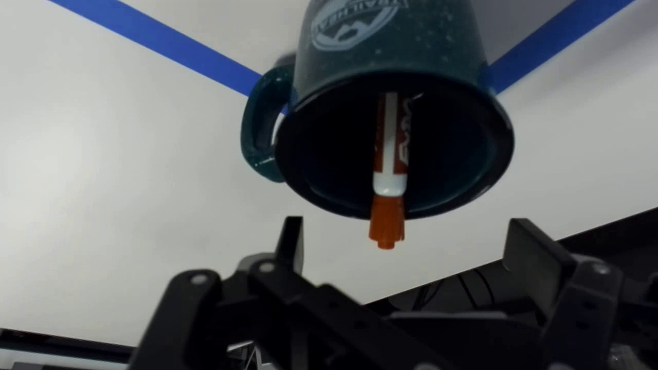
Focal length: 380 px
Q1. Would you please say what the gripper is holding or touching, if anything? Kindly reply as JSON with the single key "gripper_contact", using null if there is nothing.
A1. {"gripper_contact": null}

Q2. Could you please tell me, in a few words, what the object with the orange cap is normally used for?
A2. Writing or drawing

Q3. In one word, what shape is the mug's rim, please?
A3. Round

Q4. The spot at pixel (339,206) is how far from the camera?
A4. 20.1 cm

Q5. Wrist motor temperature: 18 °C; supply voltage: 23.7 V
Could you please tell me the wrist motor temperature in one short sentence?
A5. The wrist motor temperature is 18 °C.

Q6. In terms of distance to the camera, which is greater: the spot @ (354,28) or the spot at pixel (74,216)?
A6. The spot at pixel (74,216)

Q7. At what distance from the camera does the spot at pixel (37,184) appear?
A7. 38.4 cm

